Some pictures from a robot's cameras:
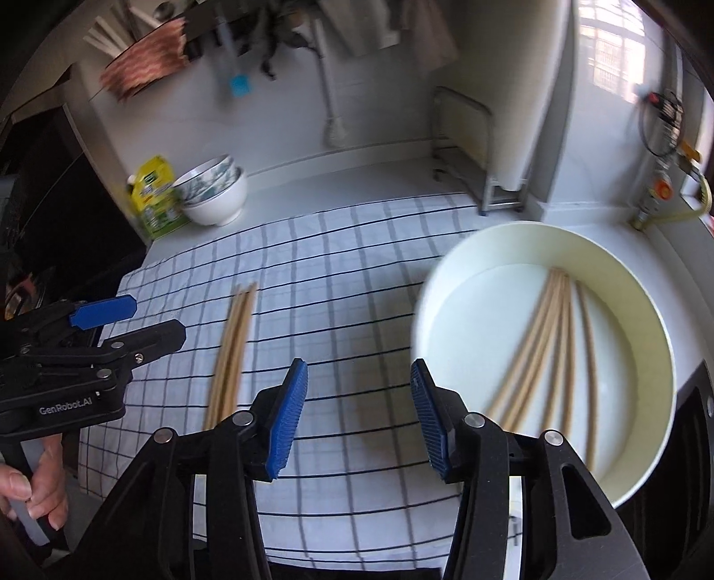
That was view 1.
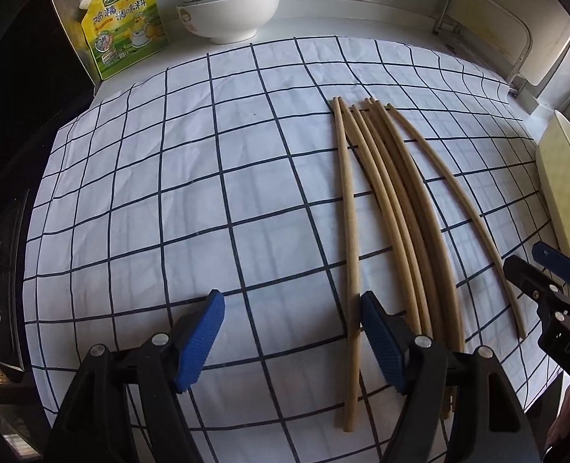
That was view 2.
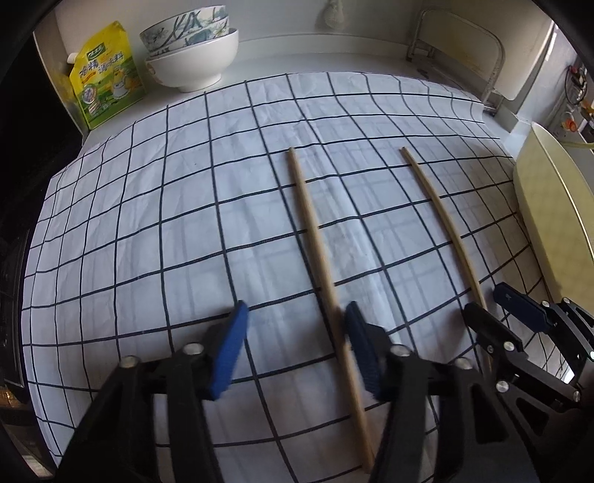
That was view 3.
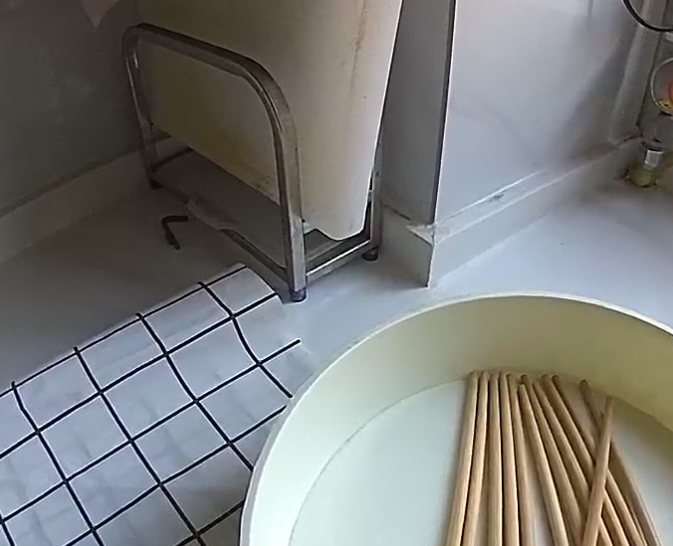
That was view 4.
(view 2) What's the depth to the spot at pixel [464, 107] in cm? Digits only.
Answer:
18.7
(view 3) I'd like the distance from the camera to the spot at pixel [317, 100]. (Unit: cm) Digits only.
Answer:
20.8
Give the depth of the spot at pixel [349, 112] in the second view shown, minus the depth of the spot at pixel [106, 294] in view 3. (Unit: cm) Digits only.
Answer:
4.2
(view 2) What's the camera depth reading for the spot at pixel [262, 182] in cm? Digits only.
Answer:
14.6
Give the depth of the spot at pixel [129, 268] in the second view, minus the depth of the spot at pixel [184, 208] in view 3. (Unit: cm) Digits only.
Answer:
-2.5
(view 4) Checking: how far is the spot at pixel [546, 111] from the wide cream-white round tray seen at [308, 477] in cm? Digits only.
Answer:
33.4
